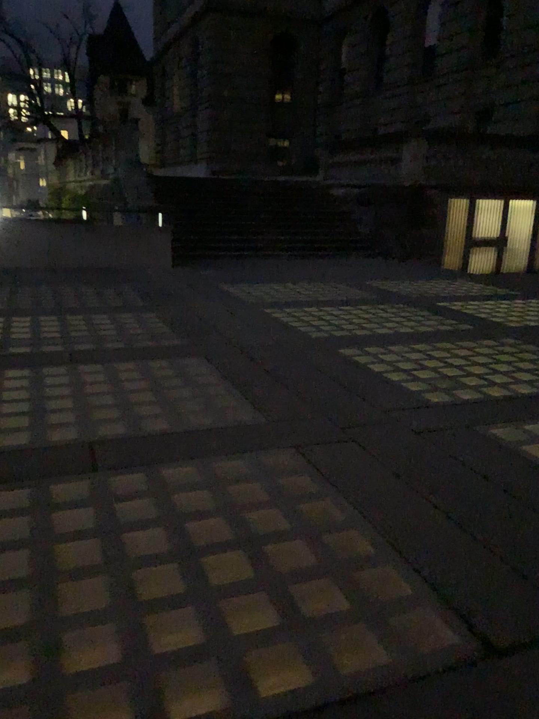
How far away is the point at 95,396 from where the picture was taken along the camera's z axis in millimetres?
4195

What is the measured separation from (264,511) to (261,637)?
2.67 ft

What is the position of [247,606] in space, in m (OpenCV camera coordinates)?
(-0.08, 0.91, 2.14)

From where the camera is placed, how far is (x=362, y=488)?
306 cm

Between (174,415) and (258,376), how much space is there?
1069mm

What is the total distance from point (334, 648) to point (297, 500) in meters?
0.99

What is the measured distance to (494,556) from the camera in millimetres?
2510

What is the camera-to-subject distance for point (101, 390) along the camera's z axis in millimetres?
4312

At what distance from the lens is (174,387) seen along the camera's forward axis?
4457 millimetres

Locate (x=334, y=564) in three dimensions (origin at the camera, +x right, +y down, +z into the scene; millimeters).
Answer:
(265, 857, 2410)

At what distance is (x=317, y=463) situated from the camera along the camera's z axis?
3.33 m

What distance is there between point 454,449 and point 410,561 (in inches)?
50.8

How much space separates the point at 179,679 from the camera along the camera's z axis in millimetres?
1817

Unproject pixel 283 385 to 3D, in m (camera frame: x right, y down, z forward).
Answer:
(0.12, 0.26, 4.64)

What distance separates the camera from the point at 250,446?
350 centimetres

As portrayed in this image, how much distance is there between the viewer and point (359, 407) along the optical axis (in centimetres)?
427

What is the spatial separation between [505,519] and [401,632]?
1.01m
